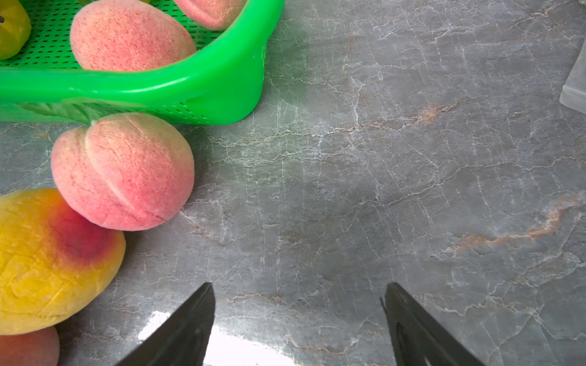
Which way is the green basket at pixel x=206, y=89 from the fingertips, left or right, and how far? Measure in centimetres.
Left 4.5 centimetres.

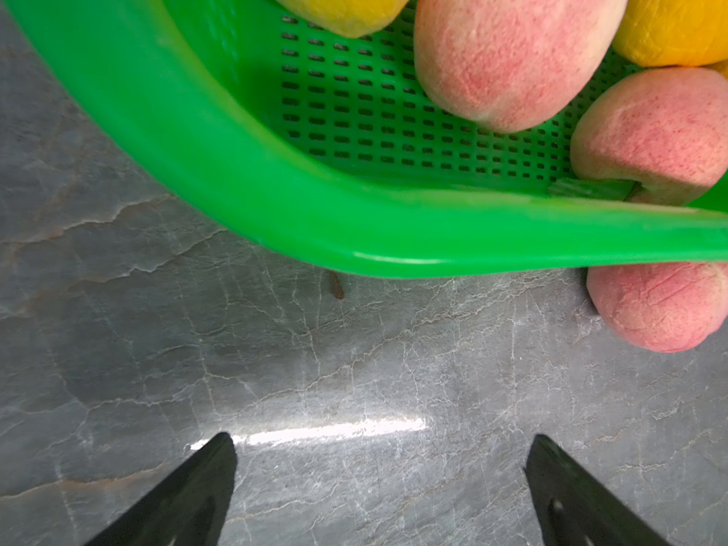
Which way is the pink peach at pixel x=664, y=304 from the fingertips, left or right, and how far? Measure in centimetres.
Right 15.6 centimetres.

